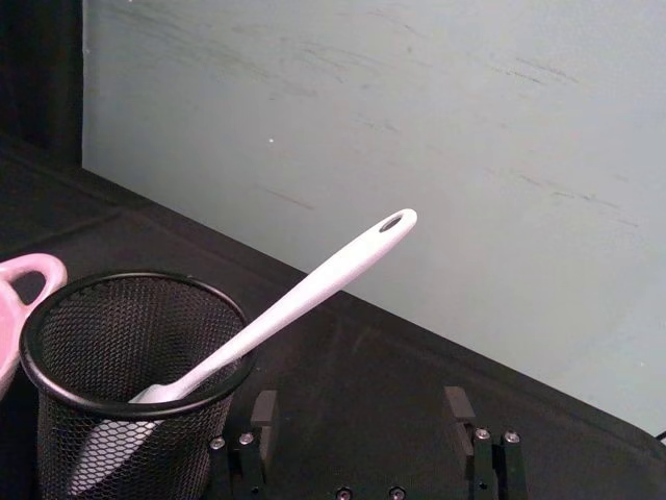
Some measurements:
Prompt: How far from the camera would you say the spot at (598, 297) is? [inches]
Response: approx. 25.5 in

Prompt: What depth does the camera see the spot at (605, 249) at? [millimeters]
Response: approx. 619 mm

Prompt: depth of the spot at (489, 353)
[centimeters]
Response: approx. 74.5 cm

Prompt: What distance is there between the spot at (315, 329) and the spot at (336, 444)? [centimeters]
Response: approx. 11.0 cm

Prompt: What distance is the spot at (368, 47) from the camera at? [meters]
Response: approx. 0.622 m

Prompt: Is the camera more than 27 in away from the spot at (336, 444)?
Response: no

